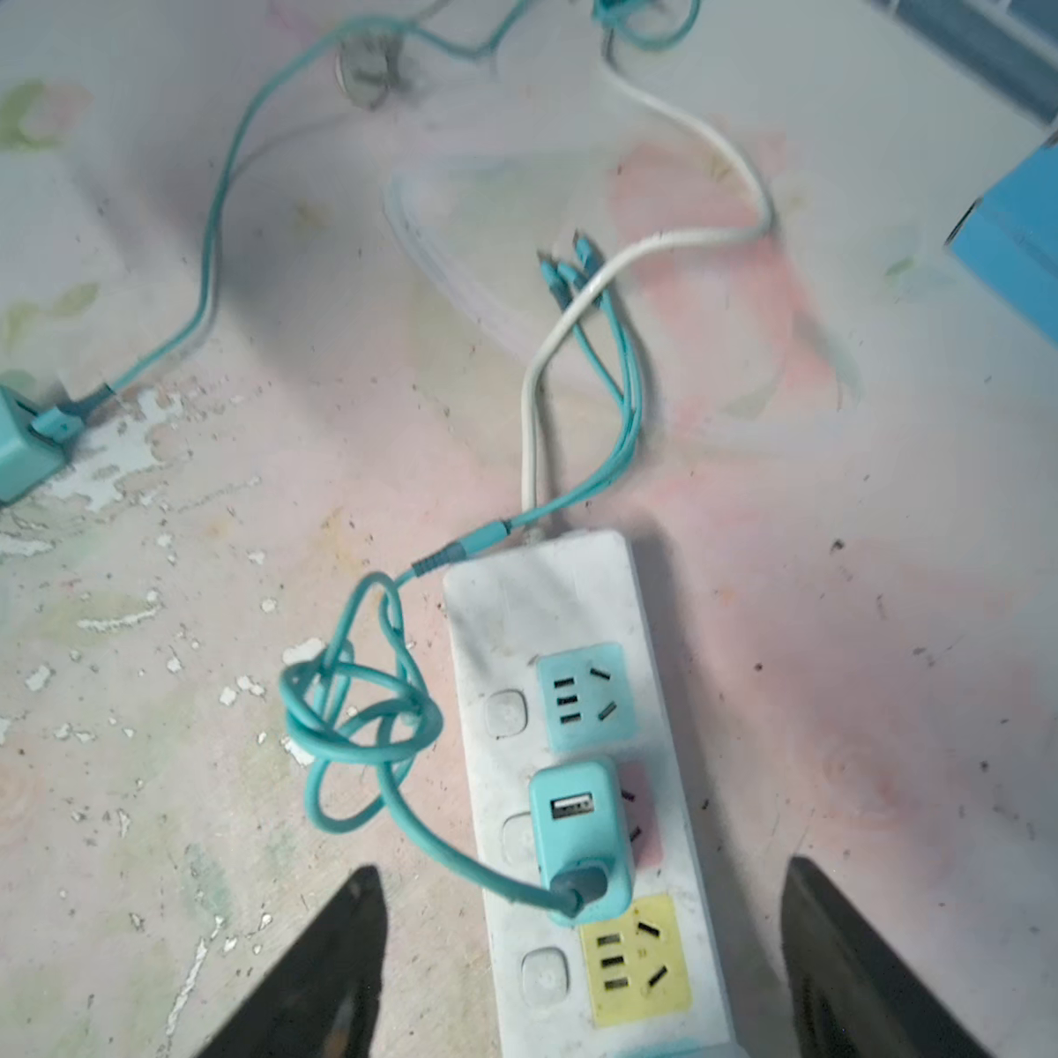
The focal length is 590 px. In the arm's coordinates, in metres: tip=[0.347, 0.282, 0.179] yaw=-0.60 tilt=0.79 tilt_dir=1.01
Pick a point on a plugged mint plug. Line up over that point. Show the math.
Plugged mint plug: pixel (581, 838)
Spot straight below the gripper: (584, 833)
Offset right in the image ≈ -0.001 m
Offset up in the image ≈ -0.002 m
Image right, in the arm's axes = (cos(yaw), sin(yaw)) = (cos(-0.60), sin(-0.60)) = (0.825, -0.565)
Image up, in the arm's axes = (-sin(yaw), cos(yaw)) = (0.565, 0.825)
Move = offset right × image right + offset up × image up = -0.001 × (0.825, -0.565) + (-0.002) × (0.565, 0.825) = (-0.002, -0.001) m
Target = tip + move = (0.347, 0.282) + (-0.002, -0.001) = (0.345, 0.281) m
Distance to move = √((-0.002)² + (-0.001)²) = 0.002 m
Lined up to begin with (within 0.02 m)? 0.002 < 0.02, so yes
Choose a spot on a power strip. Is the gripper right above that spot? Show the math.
Power strip: pixel (510, 605)
Spot straight below the gripper: (584, 833)
Offset right in the image ≈ -0.030 m
Offset up in the image ≈ 0.074 m
Image right, in the arm's axes = (cos(yaw), sin(yaw)) = (cos(-0.60), sin(-0.60)) = (0.825, -0.565)
Image up, in the arm's axes = (-sin(yaw), cos(yaw)) = (0.565, 0.825)
Move = offset right × image right + offset up × image up = -0.030 × (0.825, -0.565) + 0.074 × (0.565, 0.825) = (0.017, 0.078) m
Target = tip + move = (0.347, 0.282) + (0.017, 0.078) = (0.364, 0.360) m
Distance to move = √(0.017² + 0.078²) = 0.080 m
Lined up (within 0.02 m)? 0.080 ≥ 0.02, so no
